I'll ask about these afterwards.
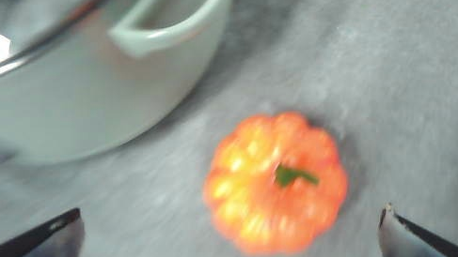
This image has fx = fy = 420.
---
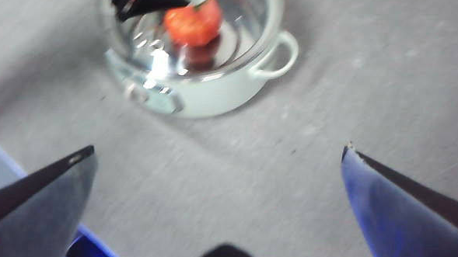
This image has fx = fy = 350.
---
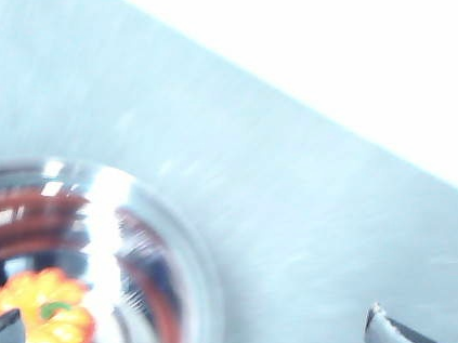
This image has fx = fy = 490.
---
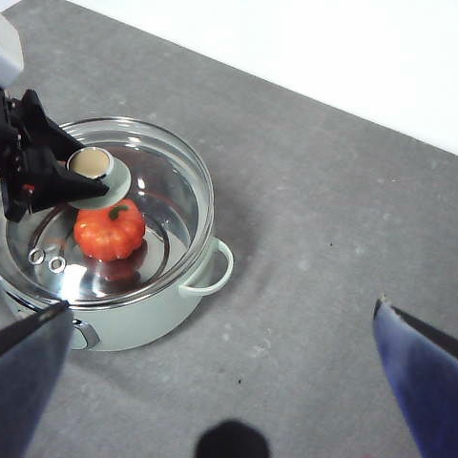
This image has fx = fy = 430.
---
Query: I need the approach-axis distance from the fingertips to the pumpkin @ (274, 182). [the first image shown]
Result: about 9.2 cm
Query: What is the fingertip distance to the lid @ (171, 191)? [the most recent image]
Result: about 41.3 cm
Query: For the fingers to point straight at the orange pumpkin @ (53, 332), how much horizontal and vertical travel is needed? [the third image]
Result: left: 9.7 cm and down: 11.4 cm
